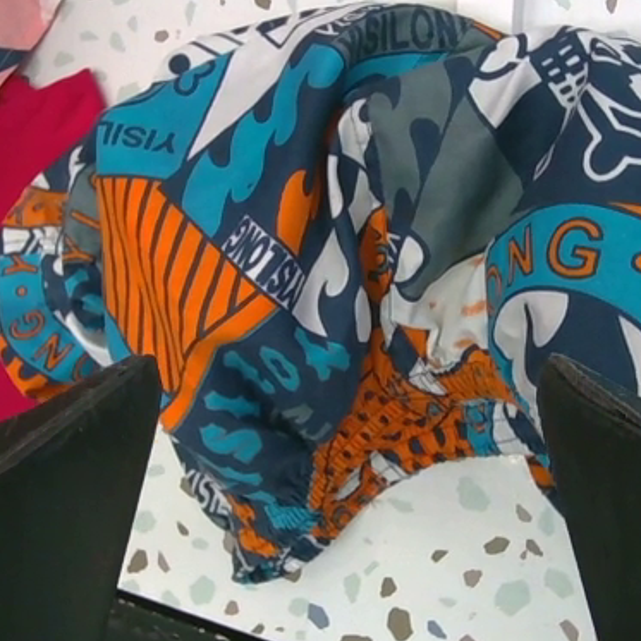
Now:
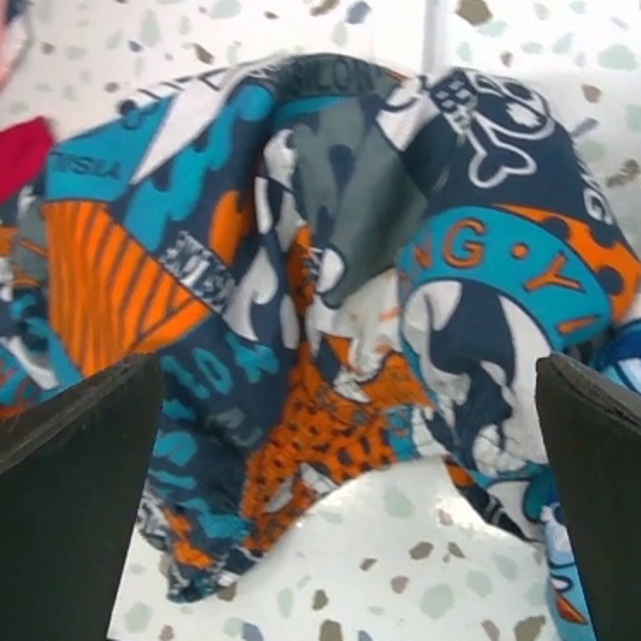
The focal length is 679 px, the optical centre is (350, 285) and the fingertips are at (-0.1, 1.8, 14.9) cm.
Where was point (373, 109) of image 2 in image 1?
[464, 76]
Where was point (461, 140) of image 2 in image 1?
[568, 116]
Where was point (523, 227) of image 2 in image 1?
out of view
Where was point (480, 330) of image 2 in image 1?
[593, 356]
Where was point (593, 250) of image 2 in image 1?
out of view
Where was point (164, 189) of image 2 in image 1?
[223, 165]
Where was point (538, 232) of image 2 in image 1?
out of view
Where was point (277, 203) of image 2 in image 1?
[350, 183]
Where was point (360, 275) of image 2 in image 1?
[442, 264]
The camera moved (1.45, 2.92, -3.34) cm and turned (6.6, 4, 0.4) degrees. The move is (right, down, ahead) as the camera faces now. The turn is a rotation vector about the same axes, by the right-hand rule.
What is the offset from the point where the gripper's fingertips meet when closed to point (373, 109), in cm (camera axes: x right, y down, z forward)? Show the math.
Match in image 1: (464, 76)
Lens distortion: small
With the camera's turn undone = (464, 76) rotated by (-6.6, -4, -0.4) degrees = (412, 160)
Parallax in y = 160 - 109 = 51 px
Pixels from centre = 160 - 285 = -125 px
Depth = (focal length · move down - pixels from centre · move ahead) / parallax = (679 · 2.92 - (-125) · (-3.34)) / 51 = (1982.68 - 417.5) / 51 = 1565.18 / 51 = 30.7 cm
Right of the camera = (x - centre x) · depth / focal length = (373 - 350) · 30.7 / 679 = 1.0 cm
Down from the camera = (y - centre y) · depth / focal length = (109 - 285) · 30.7 / 679 = -8.0 cm
From the fingertips = (right, down, depth) - fingertips = (1.0, -8.0, 30.7) - (-0.1, 1.8, 14.9) = (1.1, -9.8, 15.8) cm
Would the fingertips close on that exact spot? no
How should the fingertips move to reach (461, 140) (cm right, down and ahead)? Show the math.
Match in image 1: (568, 116)
Lens distortion: small
With the camera's turn undone = (568, 116) rotated by (-6.6, -4, -0.4) degrees = (512, 198)
Parallax in y = 198 - 140 = 58 px
Pixels from centre = 198 - 285 = -87 px
Depth = (focal length · move down - pixels from centre · move ahead) / parallax = (679 · 2.92 - (-87) · (-3.34)) / 58 = (1982.68 - 290.58) / 58 = 1692.1 / 58 = 29.2 cm
Right of the camera = (x - centre x) · depth / focal length = (461 - 350) · 29.2 / 679 = 4.8 cm
Down from the camera = (y - centre y) · depth / focal length = (140 - 285) · 29.2 / 679 = -6.2 cm
From the fingertips = (right, down, depth) - fingertips = (4.8, -6.2, 29.2) - (-0.1, 1.8, 14.9) = (4.9, -8.0, 14.3) cm
Would the fingertips close on that exact spot? no
